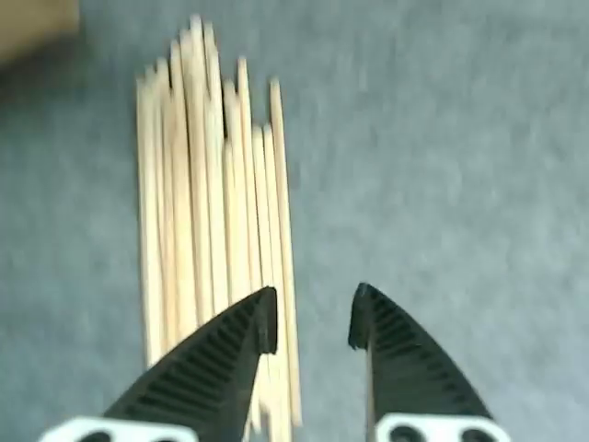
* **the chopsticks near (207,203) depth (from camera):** 0.21 meters
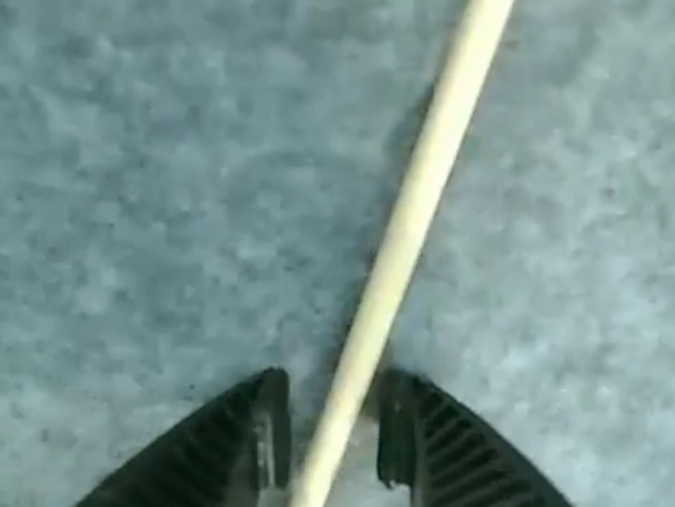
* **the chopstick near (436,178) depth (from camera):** 0.10 meters
